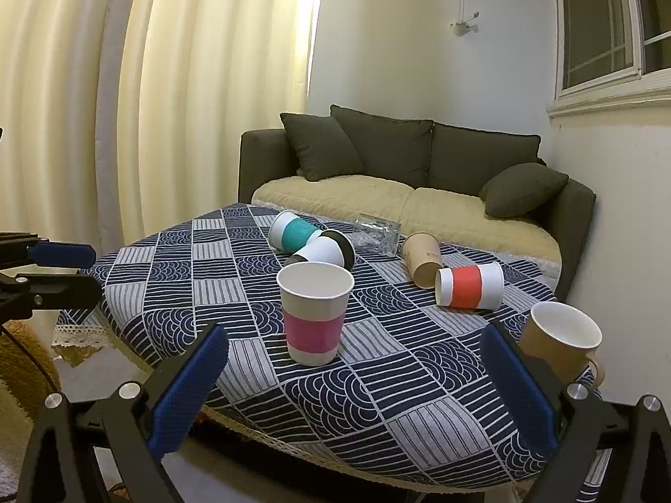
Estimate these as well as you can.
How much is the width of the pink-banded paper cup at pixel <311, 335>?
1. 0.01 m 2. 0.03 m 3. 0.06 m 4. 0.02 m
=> 3
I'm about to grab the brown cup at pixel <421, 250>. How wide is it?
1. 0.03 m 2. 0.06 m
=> 2
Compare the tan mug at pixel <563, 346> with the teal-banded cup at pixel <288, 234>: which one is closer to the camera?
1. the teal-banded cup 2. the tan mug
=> 2
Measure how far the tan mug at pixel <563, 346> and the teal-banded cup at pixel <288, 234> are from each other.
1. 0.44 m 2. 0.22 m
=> 1
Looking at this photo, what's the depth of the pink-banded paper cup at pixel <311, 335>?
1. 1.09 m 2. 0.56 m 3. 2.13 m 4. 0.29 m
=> 4
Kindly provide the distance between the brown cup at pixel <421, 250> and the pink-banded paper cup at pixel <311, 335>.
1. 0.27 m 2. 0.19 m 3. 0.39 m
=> 1
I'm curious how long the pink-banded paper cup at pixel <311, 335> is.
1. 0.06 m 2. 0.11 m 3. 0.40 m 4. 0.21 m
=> 2
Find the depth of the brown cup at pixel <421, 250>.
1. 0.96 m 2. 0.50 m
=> 2
